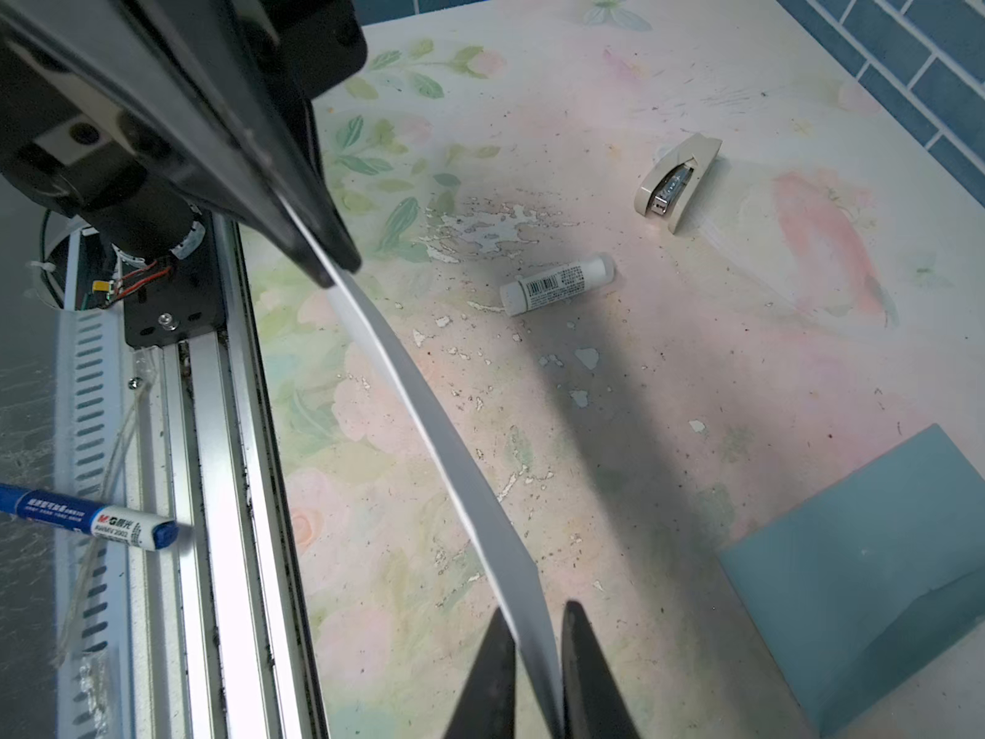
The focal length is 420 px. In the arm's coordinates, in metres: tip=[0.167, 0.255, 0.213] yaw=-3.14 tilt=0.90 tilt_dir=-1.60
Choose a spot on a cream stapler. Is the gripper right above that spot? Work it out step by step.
Cream stapler: pixel (672, 180)
Going straight down, the gripper lands at: (528, 625)
Error right in the image ≈ 0.146 m
Error up in the image ≈ 0.338 m
Image right, in the arm's axes = (cos(yaw), sin(yaw)) = (cos(-3.14), sin(-3.14)) = (-1.000, -0.002)
Image up, in the arm's axes = (-sin(yaw), cos(yaw)) = (0.002, -1.000)
Move = error right × image right + error up × image up = 0.146 × (-1.000, -0.002) + 0.338 × (0.002, -1.000) = (-0.145, -0.338) m
New position = tip + move = (0.167, 0.255) + (-0.145, -0.338) = (0.022, -0.083) m
Distance to move = √((-0.145)² + (-0.338)²) = 0.368 m
Lined up (within 0.02 m)? 0.368 ≥ 0.02, so no
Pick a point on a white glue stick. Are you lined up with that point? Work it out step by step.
White glue stick: pixel (566, 281)
Going straight down, the gripper lands at: (528, 625)
Error right in the image ≈ 0.040 m
Error up in the image ≈ 0.228 m
Image right, in the arm's axes = (cos(yaw), sin(yaw)) = (cos(-3.14), sin(-3.14)) = (-1.000, -0.002)
Image up, in the arm's axes = (-sin(yaw), cos(yaw)) = (0.002, -1.000)
Move = error right × image right + error up × image up = 0.040 × (-1.000, -0.002) + 0.228 × (0.002, -1.000) = (-0.040, -0.228) m
New position = tip + move = (0.167, 0.255) + (-0.040, -0.228) = (0.127, 0.027) m
Distance to move = √((-0.040)² + (-0.228)²) = 0.231 m
Lined up (within 0.02 m)? 0.231 ≥ 0.02, so no
